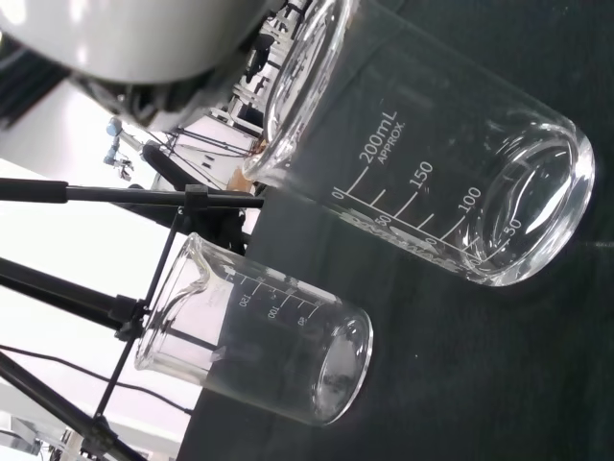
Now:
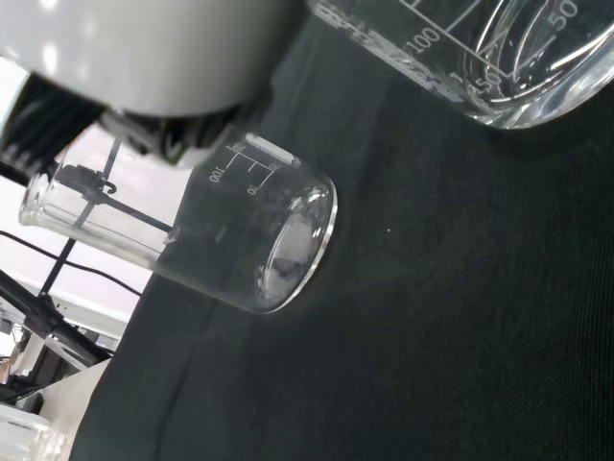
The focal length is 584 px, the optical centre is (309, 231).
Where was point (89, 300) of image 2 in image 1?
[121, 411]
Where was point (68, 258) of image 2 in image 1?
[119, 380]
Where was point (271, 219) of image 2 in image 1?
[317, 345]
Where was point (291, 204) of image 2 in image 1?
[333, 331]
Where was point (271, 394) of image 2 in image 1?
out of view
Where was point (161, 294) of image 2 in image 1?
[215, 408]
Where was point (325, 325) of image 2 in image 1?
[375, 434]
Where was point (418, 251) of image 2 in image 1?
[441, 374]
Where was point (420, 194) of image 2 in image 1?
[437, 328]
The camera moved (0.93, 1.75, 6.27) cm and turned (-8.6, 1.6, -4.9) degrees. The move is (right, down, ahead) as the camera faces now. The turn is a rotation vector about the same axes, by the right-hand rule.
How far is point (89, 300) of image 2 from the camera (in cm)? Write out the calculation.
Match in image 1: (121, 411)
Lens distortion: small
Corrected for the turn = (121, 411) rotated by (8.6, -1.6, 4.9) degrees = (98, 303)
Shift in x = 98 − 89 = 9 px, too small to triangulate
Depth ≈ 203.0 cm
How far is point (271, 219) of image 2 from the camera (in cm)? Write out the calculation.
Match in image 1: (317, 345)
Lens distortion: small
Corrected for the turn = (317, 345) rotated by (8.6, -1.6, 4.9) degrees = (295, 256)
Shift in y = 256 − 219 = 37 px
Pixels from centre = 256 − 231 = 25 px
Depth = (focal length × move down − pixels from centre × move ahead) ÷ shift = (584 × 1.75 − 25 × 6.27) ÷ 37 = (1022 − 156.75) ÷ 37 = 865.25 ÷ 37 = 23.4 cm
